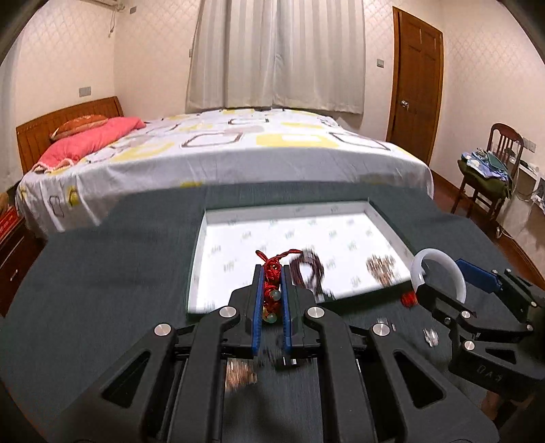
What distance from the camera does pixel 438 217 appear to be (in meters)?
0.406

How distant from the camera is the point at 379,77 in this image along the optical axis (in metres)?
1.577

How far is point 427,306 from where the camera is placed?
112 mm

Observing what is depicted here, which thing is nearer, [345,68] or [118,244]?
[118,244]

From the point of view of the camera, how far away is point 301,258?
0.305m

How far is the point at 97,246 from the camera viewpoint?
0.306m

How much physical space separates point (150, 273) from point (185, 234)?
0.104 metres

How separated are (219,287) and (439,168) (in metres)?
2.955

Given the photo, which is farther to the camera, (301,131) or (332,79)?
(332,79)

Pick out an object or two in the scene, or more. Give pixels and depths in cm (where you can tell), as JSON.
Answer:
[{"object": "bangle", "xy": [418, 269]}, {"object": "bed", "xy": [221, 150], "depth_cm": 57.1}, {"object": "chair", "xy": [481, 180]}, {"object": "dark bead bracelet", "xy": [308, 271]}, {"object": "dark table cloth", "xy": [102, 289], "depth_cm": 23.2}]

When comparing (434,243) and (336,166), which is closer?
(434,243)

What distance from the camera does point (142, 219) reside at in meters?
0.404

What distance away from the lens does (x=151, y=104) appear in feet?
5.234

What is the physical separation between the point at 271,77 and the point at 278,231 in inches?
68.48

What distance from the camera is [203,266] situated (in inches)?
11.50

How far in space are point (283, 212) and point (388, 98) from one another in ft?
7.223

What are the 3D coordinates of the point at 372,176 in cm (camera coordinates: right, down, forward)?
(31.3, -13.8, 60.3)

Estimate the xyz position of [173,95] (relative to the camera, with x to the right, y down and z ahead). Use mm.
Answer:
(-951, -1201, 1595)
